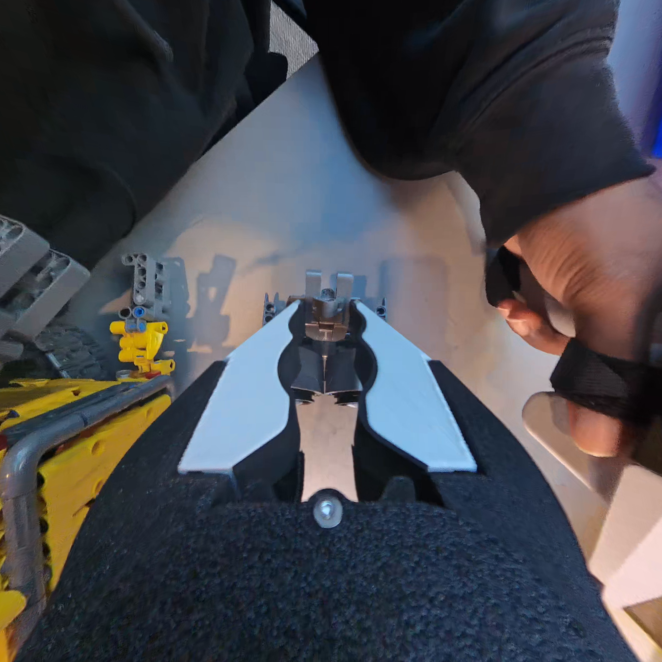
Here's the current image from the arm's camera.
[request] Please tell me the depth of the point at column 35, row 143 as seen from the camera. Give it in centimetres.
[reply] 12.0 centimetres
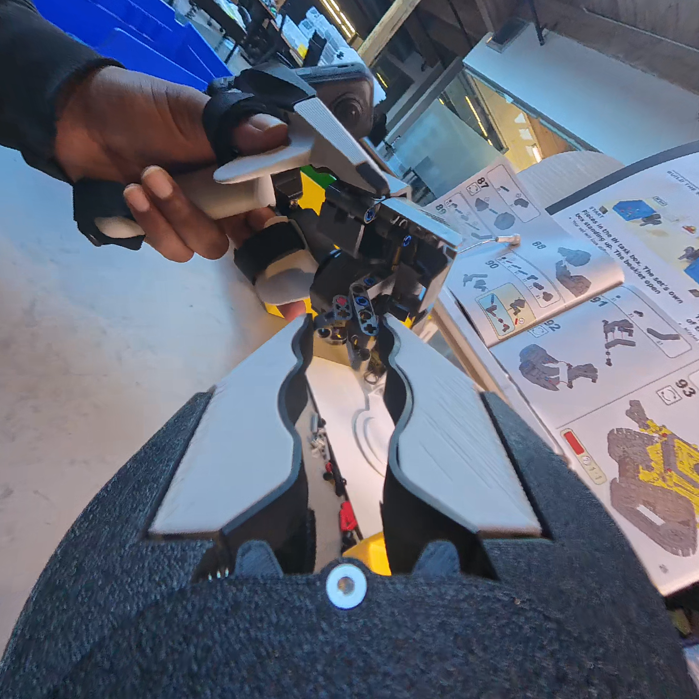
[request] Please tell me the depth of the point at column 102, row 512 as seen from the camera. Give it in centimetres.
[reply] 6.5 centimetres
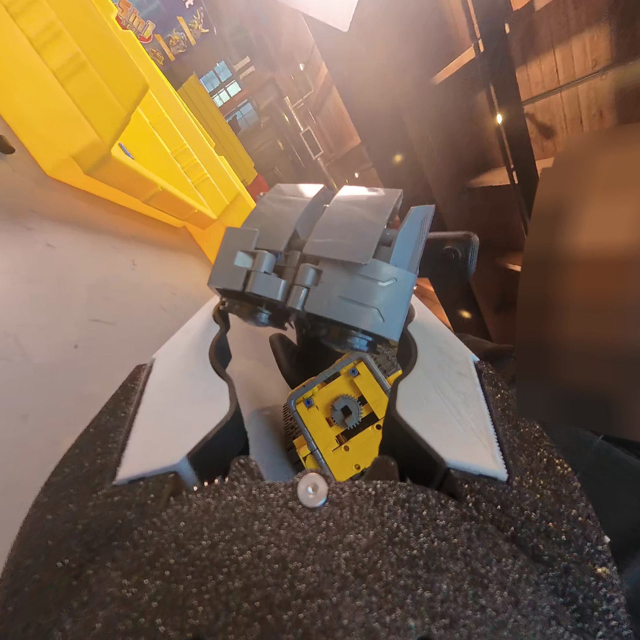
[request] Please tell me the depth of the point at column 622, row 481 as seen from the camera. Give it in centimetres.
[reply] 22.1 centimetres
